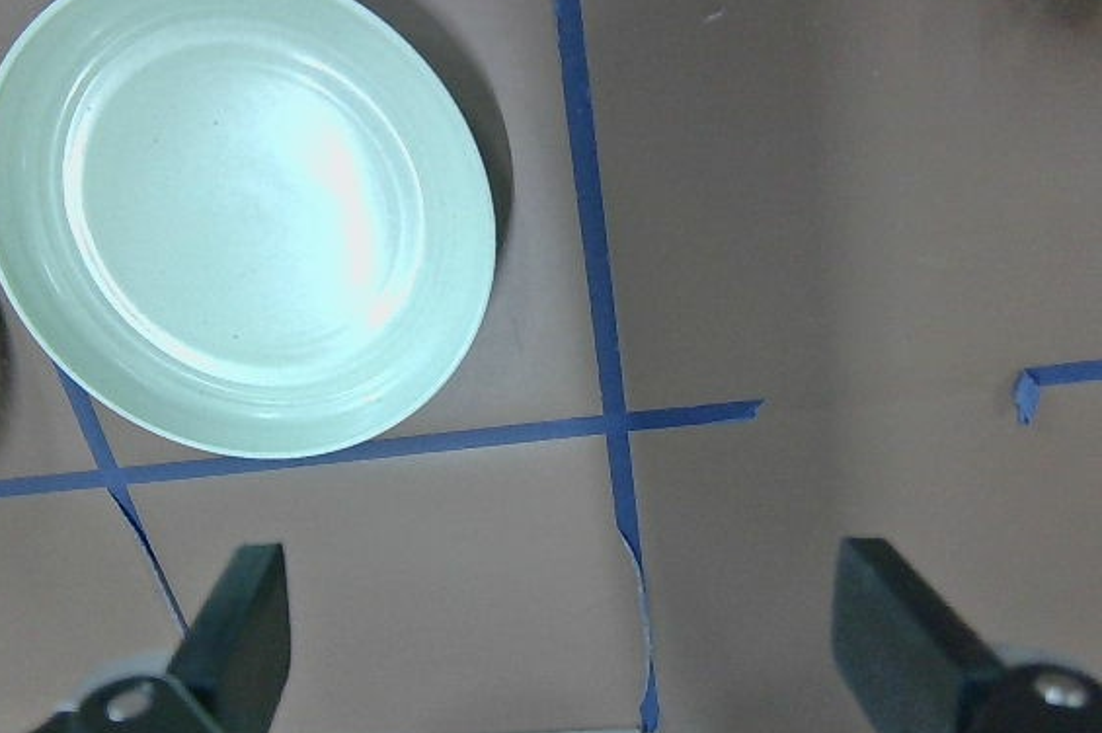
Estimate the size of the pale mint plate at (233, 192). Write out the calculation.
Real size ≈ 19.6 cm
Edges: (42, 13), (429, 399)
Size in the image = √((429 - 42)² + (399 - 13)²) = 547 px
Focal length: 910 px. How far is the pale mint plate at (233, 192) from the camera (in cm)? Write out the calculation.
Depth = focal length × real size / size in the image = 910 × 19.6 / 547 = 32.6 cm
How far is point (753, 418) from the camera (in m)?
0.393
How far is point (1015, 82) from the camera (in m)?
0.324
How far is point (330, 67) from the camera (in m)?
0.326
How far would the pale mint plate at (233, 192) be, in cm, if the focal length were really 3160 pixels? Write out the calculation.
Depth = focal length × real size / size in the image = 3160 × 19.6 / 547 = 113.2 cm
